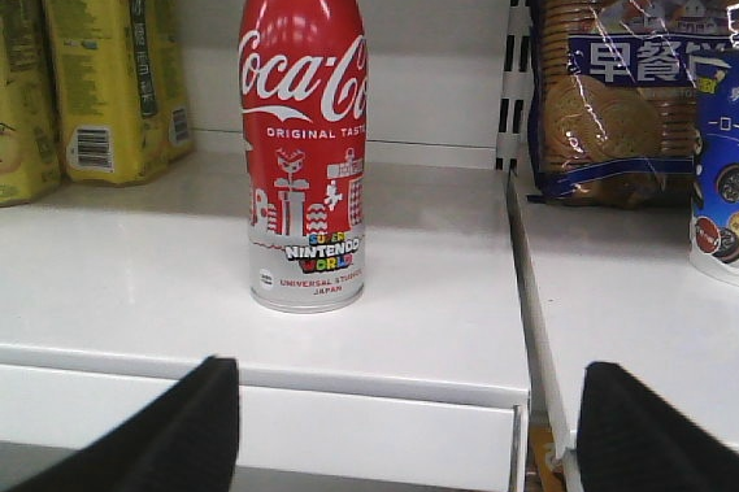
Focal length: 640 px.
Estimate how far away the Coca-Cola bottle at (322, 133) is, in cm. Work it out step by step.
Actual size ≈ 4.9 cm
Opposite edges: (244, 133), (365, 133)
Size in the image = 365 - 244 = 121 px
Depth = focal length × actual size / size in the image = 640 × 4.9 / 121 = 25.9 cm
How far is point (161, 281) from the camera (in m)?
0.305
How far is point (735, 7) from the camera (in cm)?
40.8
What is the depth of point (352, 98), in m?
0.256
